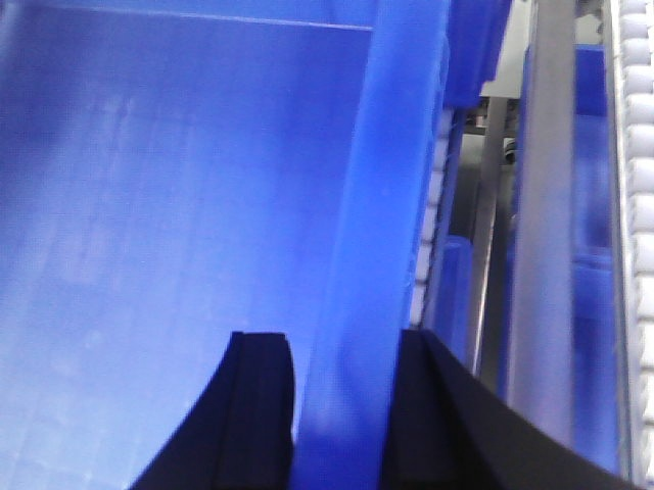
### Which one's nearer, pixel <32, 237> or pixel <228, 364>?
Should be pixel <228, 364>.

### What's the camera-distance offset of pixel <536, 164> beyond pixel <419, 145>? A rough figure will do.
Depth difference is 0.25 meters.

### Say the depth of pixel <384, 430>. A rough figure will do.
0.09 meters from the camera.

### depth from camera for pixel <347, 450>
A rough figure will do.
0.09 meters.

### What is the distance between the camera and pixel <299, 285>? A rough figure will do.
That's 0.26 meters.

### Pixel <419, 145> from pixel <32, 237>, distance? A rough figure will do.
0.26 meters or so.

